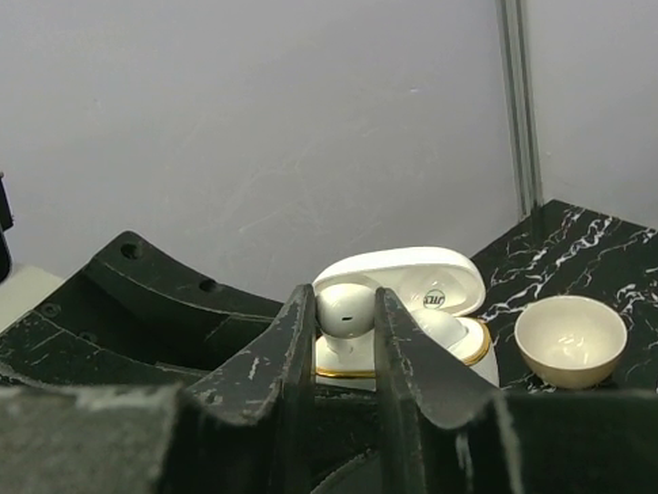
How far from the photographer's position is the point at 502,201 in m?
0.89

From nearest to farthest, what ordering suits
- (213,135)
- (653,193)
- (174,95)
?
(174,95) → (213,135) → (653,193)

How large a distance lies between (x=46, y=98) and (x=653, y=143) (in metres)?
0.73

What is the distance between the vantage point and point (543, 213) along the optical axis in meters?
0.87

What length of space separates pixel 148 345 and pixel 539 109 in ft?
2.57

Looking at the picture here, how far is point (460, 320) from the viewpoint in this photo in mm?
150

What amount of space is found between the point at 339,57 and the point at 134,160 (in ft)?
0.89

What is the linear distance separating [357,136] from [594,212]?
42.6 centimetres

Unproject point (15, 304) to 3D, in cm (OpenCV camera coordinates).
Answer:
(-10.9, 2.0, 18.9)

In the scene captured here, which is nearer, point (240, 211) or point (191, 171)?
point (191, 171)

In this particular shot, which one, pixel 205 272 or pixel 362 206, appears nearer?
pixel 205 272

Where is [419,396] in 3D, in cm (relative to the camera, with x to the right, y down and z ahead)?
(1.3, 2.1, 7.5)

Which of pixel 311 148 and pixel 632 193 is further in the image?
pixel 632 193

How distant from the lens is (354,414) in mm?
145

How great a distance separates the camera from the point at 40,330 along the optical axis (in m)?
0.16

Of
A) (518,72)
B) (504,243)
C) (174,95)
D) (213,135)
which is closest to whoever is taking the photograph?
(174,95)

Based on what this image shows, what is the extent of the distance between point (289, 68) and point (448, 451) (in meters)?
0.61

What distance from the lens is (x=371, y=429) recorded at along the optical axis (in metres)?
0.15

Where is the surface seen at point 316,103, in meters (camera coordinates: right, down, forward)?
(-0.015, -0.175, 0.647)

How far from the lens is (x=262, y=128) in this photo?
24.47 inches

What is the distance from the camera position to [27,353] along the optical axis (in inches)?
6.13

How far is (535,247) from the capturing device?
0.81 meters
